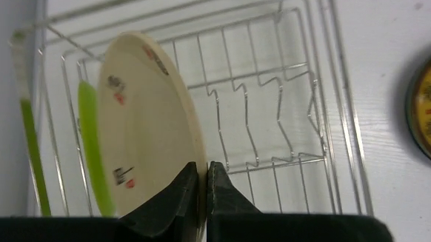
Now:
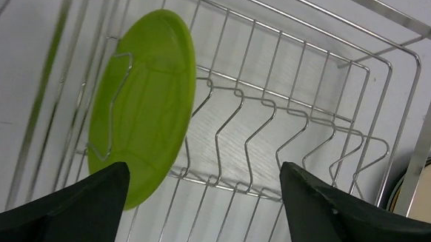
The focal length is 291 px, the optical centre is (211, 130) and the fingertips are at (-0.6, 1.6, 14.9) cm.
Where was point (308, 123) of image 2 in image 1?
[282, 84]
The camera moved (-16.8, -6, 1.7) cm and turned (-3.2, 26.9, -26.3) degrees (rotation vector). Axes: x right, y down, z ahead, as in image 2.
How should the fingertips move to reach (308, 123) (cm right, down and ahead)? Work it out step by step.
Match in image 1: (282, 84)
Lens distortion: small
With the camera's turn undone = (282, 84) rotated by (3.2, -26.9, 26.3) degrees = (165, 73)
Shift in x = 165 − 308 = -143 px
Pixels from centre = 165 − 211 = -46 px
Depth = (focal length × move right − pixels from centre × move ahead) ÷ shift = (291 × (-16.8) − (-46) × 1.7) ÷ (-143) = (-4888.8 − (-78.2)) ÷ (-143) = -4810.6 ÷ (-143) = 33.6 cm
Right of the camera = (x − centre x) × depth ÷ focal length = (308 − 211) × 33.6 ÷ 291 = 11.2 cm
Down from the camera = (y − centre y) × depth ÷ focal length = (123 − 130) × 33.6 ÷ 291 = -0.8 cm
Offset = (right, down, depth) − fingertips = (11.2, -0.8, 33.6) − (-0.6, 1.6, 14.9) = (11.8, -2.4, 18.7) cm
If I closed now, would that point be between the fingertips? no
